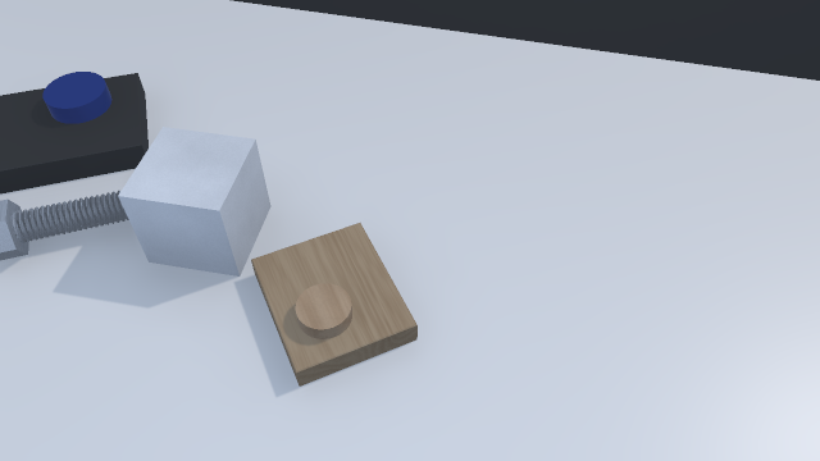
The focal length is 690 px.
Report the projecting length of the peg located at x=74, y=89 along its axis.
about 11 mm
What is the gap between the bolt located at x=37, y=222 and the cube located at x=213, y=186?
about 5 mm
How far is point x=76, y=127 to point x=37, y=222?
about 71 mm
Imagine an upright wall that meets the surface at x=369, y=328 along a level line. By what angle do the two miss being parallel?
about 90°
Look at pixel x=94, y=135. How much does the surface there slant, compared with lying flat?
about 0°
